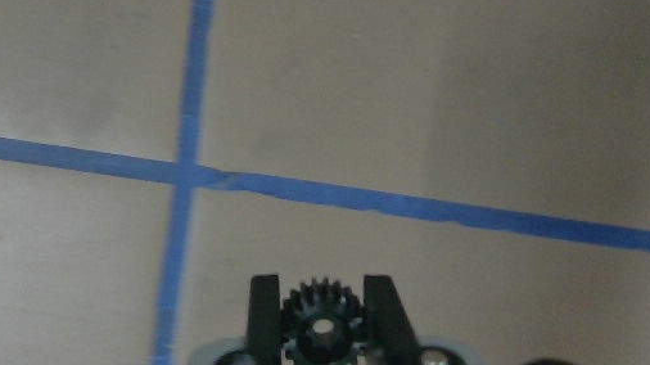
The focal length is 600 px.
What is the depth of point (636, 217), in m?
0.272
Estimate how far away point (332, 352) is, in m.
0.130
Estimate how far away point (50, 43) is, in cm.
27.1
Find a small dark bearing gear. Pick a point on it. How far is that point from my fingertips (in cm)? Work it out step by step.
Where the fingertips would meet: at (321, 312), depth ~ 16.0 cm
Small dark bearing gear: at (321, 316), depth ~ 13.6 cm
Forward = object depth - fingertip depth = 13.6 - 16.0 = -2.4 cm
Right of the fingertips ~ -0.2 cm
Down from the fingertips ~ -0.8 cm
Total distance = sqrt(forward**2 + right**2 + down**2) = sqrt((-2.4)**2 + (-0.2)**2 + (-0.8)**2) = 2.5 cm
